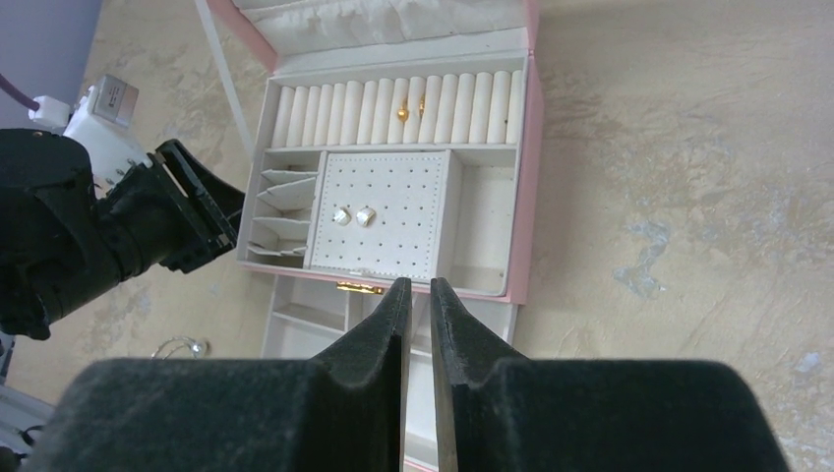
Straight-line distance, gripper fingertips to the box lid at 282,27?
[A] 11cm
[B] 28cm
[C] 18cm
[D] 7cm
B
